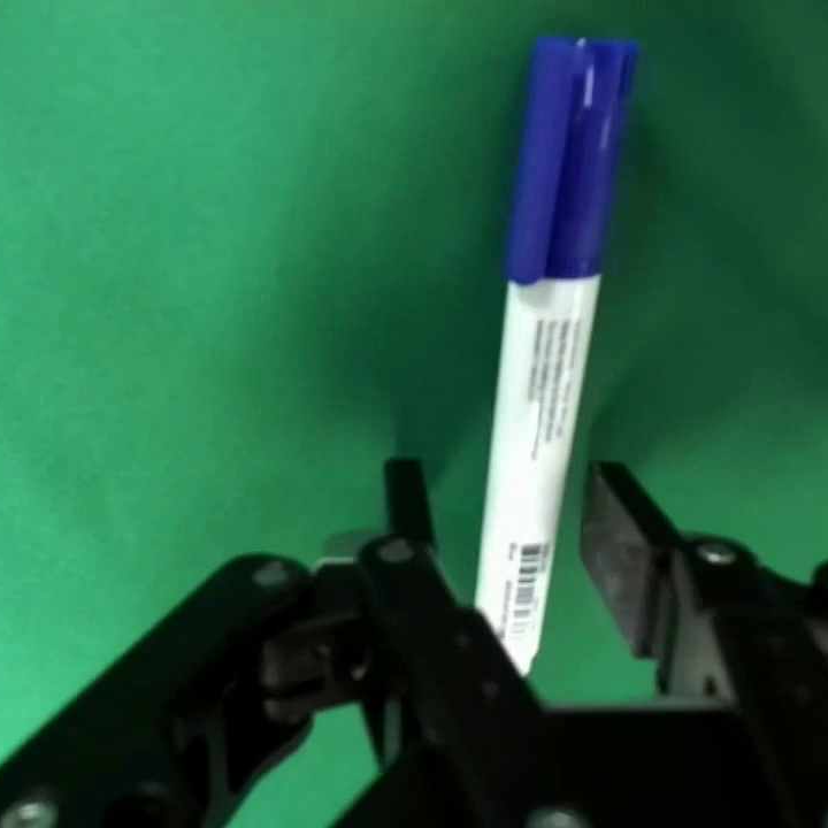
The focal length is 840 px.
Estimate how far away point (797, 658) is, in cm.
9.5
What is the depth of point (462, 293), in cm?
15.9
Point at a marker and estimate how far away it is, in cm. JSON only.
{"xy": [580, 78], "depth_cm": 13.0}
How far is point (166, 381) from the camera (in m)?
0.168
